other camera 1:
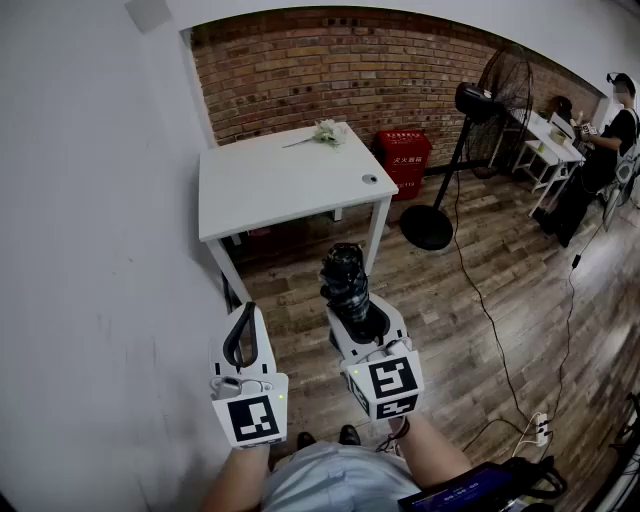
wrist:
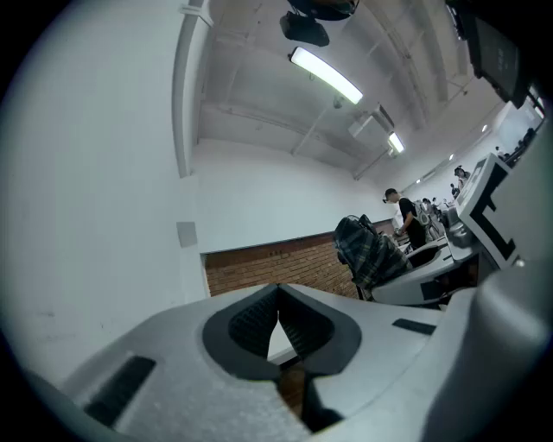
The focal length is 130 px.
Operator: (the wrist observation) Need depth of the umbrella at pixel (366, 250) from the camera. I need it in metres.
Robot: 0.13 m
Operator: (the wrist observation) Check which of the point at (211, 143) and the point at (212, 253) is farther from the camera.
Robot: the point at (211, 143)
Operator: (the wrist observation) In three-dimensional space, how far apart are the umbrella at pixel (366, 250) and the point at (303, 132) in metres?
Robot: 2.55 m
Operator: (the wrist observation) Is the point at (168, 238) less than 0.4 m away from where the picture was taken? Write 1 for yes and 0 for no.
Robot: 0
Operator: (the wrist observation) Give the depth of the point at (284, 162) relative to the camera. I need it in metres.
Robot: 2.17 m
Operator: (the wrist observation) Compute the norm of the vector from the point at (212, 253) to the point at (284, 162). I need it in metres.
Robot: 1.84 m
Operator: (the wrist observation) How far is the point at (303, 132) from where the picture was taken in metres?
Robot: 2.06 m
